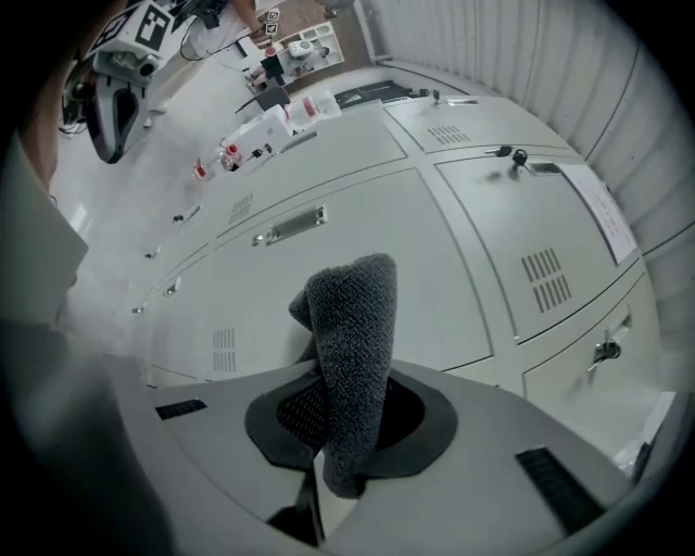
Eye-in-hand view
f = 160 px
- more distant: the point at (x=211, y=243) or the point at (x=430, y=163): the point at (x=211, y=243)
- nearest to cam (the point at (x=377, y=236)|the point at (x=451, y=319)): the point at (x=451, y=319)
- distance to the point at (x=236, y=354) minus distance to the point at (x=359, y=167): -51 millimetres
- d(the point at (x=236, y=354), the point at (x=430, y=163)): 404 millimetres
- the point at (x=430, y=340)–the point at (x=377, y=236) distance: 128 millimetres
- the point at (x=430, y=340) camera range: 142 millimetres
